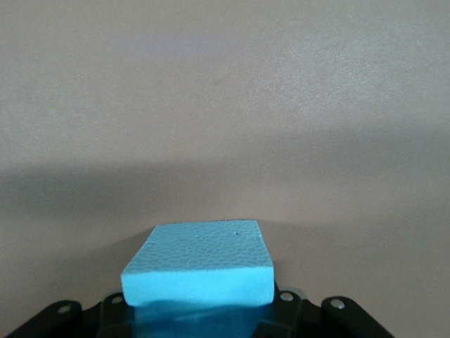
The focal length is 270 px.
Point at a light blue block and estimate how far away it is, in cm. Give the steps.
Position in the image: (199, 264)
Endpoints: (126, 265), (272, 263)
Span in pixels = sqrt((272 - 126)^2 + (265 - 263)^2) = 146 px
True span: about 5.7 cm
Depth = focal length * true span / span in pixels = 270 * 5.7 / 146 = 10.5 cm
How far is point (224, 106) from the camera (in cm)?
15.2
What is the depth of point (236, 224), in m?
0.149
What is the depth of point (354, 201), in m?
0.163
